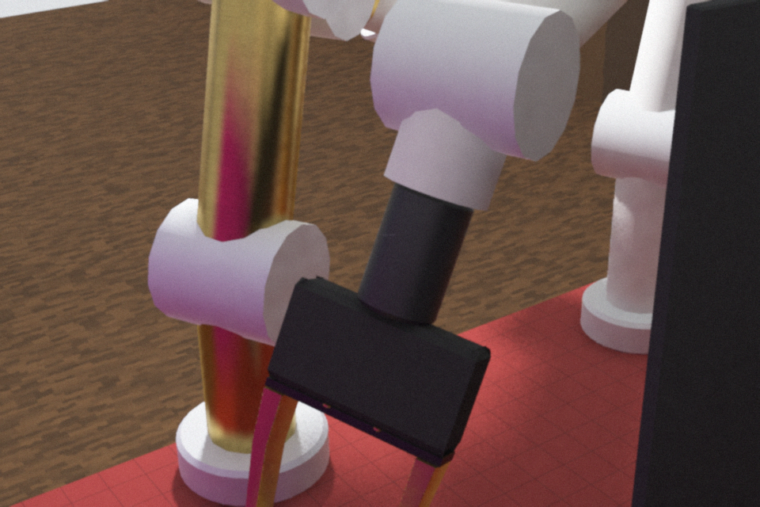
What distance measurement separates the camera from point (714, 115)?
0.426 meters

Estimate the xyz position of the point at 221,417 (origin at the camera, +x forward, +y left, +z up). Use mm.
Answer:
(888, 124, -128)

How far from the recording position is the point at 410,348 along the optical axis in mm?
636

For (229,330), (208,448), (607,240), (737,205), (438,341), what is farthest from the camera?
(607,240)

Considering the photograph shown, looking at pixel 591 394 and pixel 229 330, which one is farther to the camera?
pixel 591 394

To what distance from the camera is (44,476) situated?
2.089 m

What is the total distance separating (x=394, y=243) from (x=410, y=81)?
0.089 meters

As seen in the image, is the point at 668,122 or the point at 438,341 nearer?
the point at 438,341

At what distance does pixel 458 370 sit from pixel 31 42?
14.419ft

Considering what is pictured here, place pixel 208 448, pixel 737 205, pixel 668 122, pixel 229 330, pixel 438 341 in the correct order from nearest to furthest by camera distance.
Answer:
pixel 737 205 → pixel 438 341 → pixel 229 330 → pixel 208 448 → pixel 668 122

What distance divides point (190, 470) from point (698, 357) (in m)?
0.522

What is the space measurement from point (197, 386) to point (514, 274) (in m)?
0.859

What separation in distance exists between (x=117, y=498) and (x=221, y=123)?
31.8 cm

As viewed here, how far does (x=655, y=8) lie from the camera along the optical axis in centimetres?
101.2

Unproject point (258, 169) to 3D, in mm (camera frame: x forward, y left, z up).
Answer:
(812, 87, 60)

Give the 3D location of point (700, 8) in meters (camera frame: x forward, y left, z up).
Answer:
(0.403, -0.114, 0.087)

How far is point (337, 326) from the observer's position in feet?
2.143

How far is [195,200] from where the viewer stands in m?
0.870

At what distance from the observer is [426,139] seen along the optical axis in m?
0.612

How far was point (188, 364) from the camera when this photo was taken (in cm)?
243.1

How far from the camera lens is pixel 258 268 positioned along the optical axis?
806mm

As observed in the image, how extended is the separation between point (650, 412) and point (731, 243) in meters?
0.080

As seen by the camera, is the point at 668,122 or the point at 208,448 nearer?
the point at 208,448
